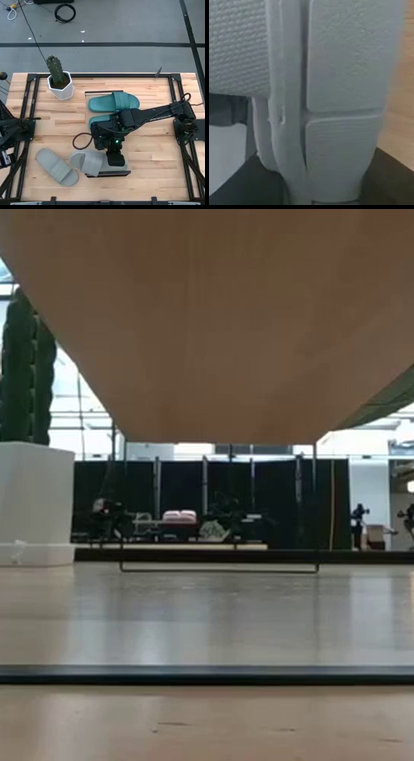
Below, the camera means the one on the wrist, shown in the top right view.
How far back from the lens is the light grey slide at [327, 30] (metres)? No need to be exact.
~0.06m

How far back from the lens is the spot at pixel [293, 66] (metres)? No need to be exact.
~0.06m

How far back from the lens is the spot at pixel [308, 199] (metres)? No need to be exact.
~0.08m

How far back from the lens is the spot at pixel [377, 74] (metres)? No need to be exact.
~0.07m

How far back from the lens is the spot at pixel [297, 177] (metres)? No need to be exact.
~0.08m

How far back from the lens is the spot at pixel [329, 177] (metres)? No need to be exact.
~0.08m

